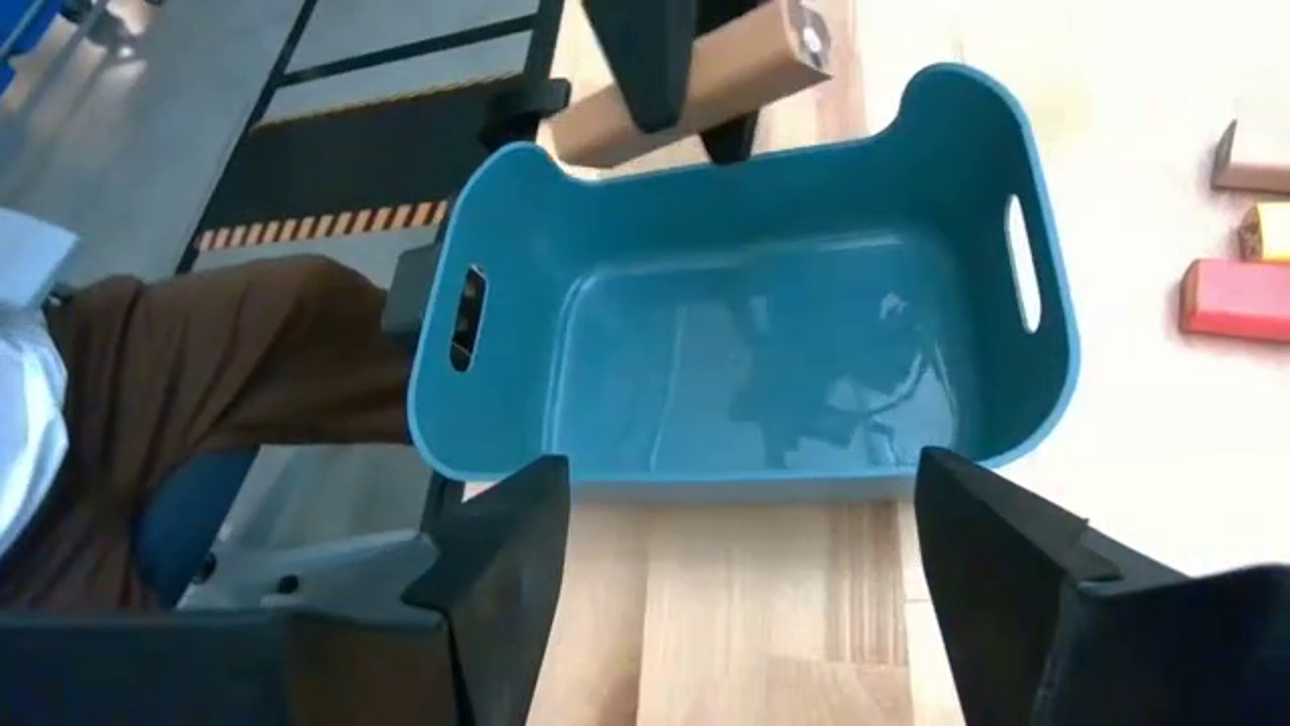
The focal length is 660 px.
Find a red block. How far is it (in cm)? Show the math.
Location: (1234, 291)
Edge pixels: (1233, 335), (1239, 262)
Span in pixels = sqrt((1239 - 1233)**2 + (335 - 262)**2) = 73 px
Actual span ~ 2.5 cm
Distance = focal length * actual span / span in pixels = 660 * 2.5 / 73 = 22.6 cm
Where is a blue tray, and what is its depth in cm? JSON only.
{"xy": [754, 331], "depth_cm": 28.1}
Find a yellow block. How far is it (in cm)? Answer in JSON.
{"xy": [1260, 230], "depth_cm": 22.5}
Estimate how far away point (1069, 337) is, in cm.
16.5
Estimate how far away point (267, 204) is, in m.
1.91
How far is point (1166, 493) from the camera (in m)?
0.21
